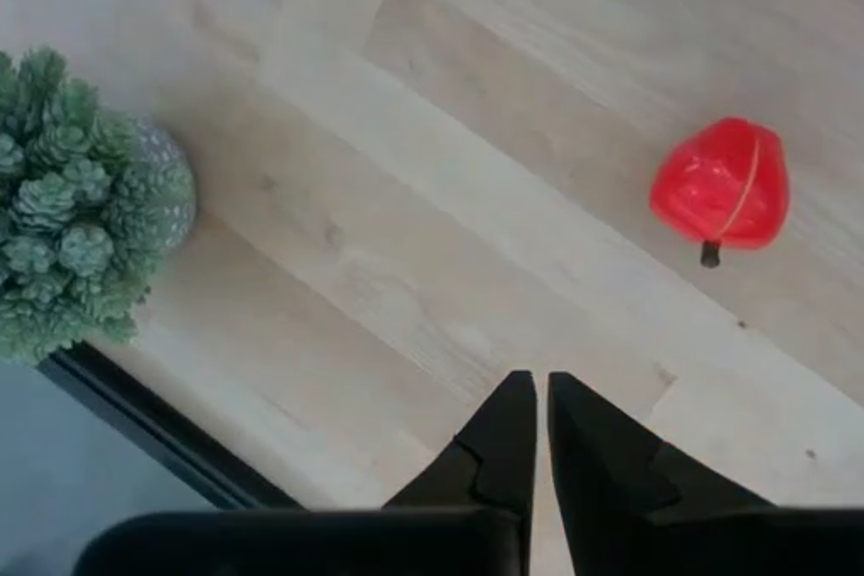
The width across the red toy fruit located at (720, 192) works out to 5.5 cm.
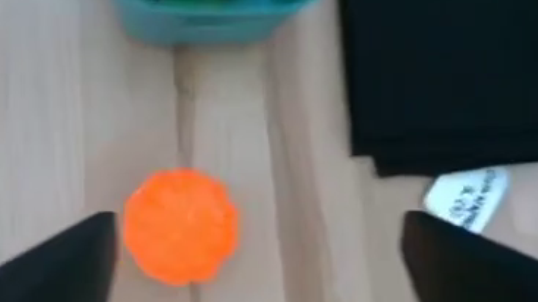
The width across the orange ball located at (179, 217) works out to 4.8 cm.
